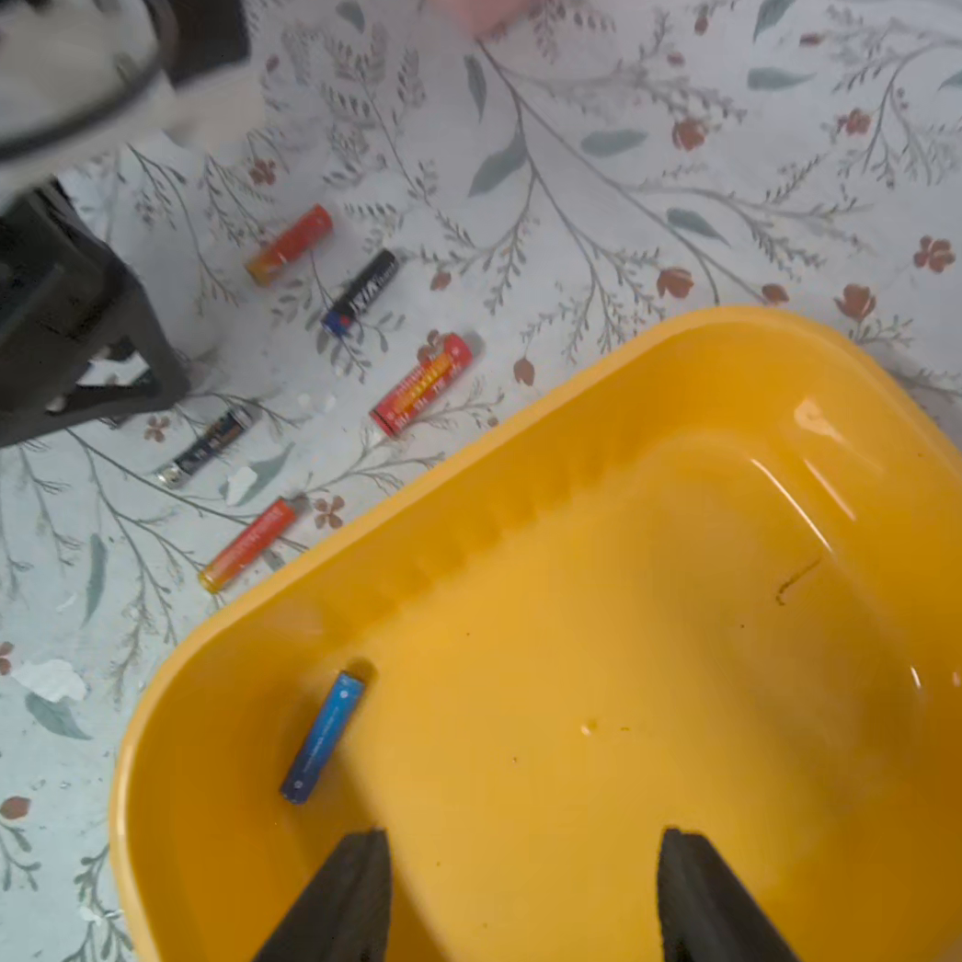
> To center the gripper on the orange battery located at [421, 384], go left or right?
It's left for the orange battery located at [421, 384].
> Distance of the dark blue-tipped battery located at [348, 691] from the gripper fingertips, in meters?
I'd put it at 0.140m.
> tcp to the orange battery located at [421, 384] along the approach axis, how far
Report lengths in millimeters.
Roughly 187mm ahead of the tips.
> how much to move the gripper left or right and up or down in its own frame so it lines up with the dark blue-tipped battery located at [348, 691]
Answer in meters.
Move the gripper 0.063m to the left and 0.061m down.
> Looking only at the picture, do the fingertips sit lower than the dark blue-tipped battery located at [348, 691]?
Yes.
